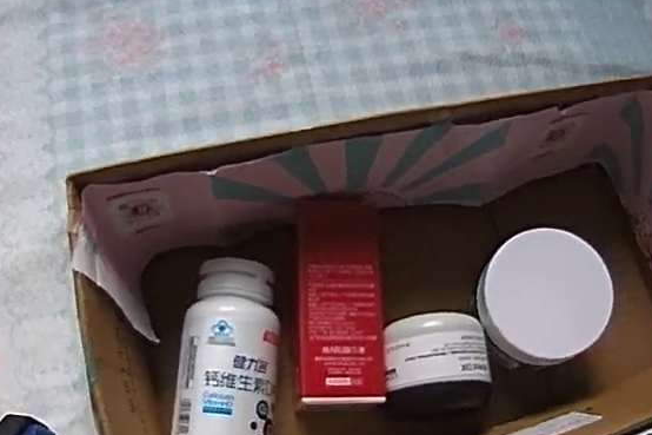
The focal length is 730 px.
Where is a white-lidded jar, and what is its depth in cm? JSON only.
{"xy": [545, 294], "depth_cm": 35.9}
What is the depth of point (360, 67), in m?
0.455
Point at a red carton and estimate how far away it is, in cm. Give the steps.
Position in the image: (338, 316)
Edges: (336, 201), (343, 405)
Apparent span = √((343 − 336)² + (405 − 201)²) = 204 px
Real span ≈ 10.5 cm
Distance from the camera = focal length × real span / apparent span = 730 × 10.5 / 204 = 37.6 cm
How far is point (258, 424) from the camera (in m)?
0.328
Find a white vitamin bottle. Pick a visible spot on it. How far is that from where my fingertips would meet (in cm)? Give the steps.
Where the fingertips would meet: at (368, 410), depth ≈ 13.1 cm
White vitamin bottle: at (230, 368), depth ≈ 32.9 cm
Forward = object depth − fingertip depth = 32.9 − 13.1 = 19.8 cm
Right of the fingertips ≈ -6.5 cm
Down from the fingertips ≈ 3.4 cm
Total distance = √(forward² + right² + down²) = √(19.8² + (-6.5)² + 3.4²) = 21.1 cm
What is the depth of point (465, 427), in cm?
37.8
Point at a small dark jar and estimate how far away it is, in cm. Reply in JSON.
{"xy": [437, 361], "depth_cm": 34.1}
